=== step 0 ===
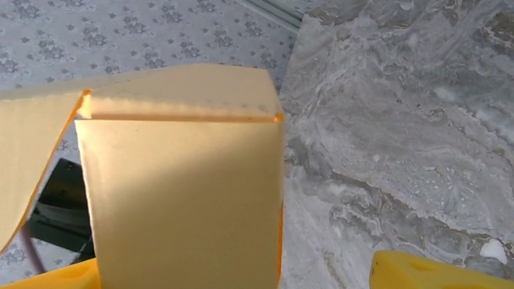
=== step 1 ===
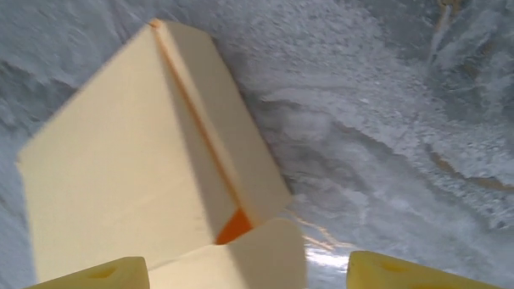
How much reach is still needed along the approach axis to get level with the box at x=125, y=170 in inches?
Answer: 2.5
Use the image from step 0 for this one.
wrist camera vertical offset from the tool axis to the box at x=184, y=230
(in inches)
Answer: up by 1.0
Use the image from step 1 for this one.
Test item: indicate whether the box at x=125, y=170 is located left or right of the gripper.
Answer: left
